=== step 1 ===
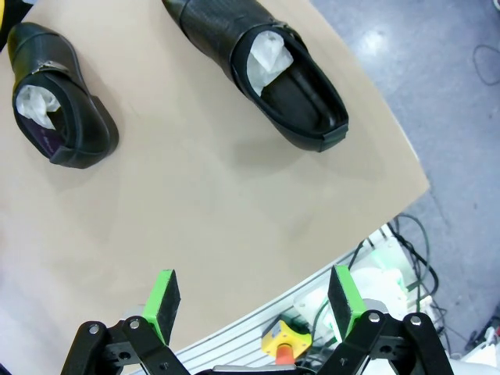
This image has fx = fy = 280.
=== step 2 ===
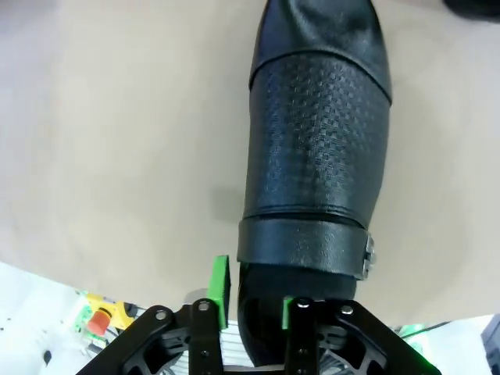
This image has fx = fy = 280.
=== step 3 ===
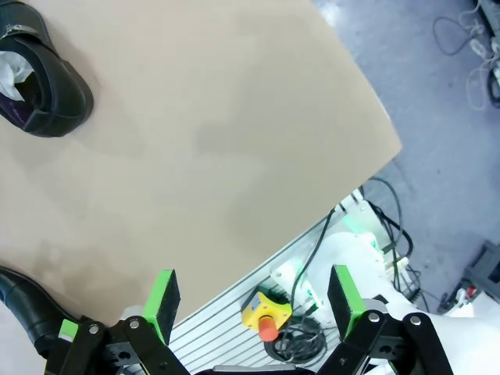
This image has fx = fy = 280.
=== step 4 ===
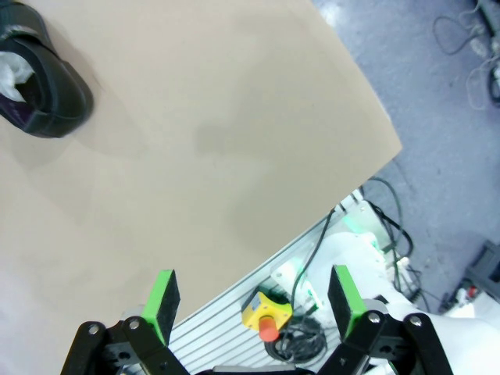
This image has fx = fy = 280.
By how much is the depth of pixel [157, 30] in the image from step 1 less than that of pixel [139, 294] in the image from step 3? 0.091 m.
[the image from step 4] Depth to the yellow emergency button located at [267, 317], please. 0.527 m.
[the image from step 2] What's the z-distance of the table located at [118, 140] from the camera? 0.206 m.
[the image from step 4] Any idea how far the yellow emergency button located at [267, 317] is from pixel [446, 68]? 1.554 m.
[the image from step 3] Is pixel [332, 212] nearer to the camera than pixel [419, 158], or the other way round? Pixel [332, 212].
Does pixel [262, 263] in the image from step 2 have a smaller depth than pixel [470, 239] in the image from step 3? Yes.
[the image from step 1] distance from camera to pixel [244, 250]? 0.371 m.
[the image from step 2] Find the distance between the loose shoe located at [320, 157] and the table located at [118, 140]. 0.159 m.
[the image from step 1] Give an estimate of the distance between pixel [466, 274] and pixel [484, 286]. 0.265 m.
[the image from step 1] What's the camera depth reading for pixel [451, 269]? 1.342 m.
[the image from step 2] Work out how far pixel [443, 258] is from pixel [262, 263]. 0.198 m.
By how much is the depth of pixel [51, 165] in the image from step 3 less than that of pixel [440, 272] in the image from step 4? 1.376 m.
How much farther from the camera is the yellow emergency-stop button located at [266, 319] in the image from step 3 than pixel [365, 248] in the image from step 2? 0.397 m.
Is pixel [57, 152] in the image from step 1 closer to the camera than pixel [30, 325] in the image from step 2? Yes.
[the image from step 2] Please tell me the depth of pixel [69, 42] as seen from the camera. 0.172 m.
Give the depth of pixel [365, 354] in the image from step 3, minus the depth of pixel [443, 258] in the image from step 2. -0.141 m.
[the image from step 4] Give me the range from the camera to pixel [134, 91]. 0.293 m.
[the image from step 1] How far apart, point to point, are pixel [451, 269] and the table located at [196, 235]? 1.642 m.
